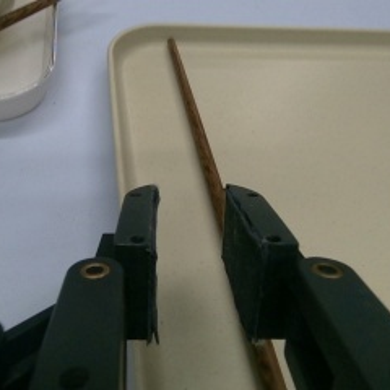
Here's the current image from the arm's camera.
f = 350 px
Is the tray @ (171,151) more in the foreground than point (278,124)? Yes
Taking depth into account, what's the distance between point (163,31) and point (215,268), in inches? Roughly 6.0 in in a straight line.
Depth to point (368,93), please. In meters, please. Close to 0.223 m.
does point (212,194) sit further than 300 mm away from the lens No
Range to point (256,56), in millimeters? Around 227 mm.
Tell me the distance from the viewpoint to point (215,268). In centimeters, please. It's about 13.4 cm away.
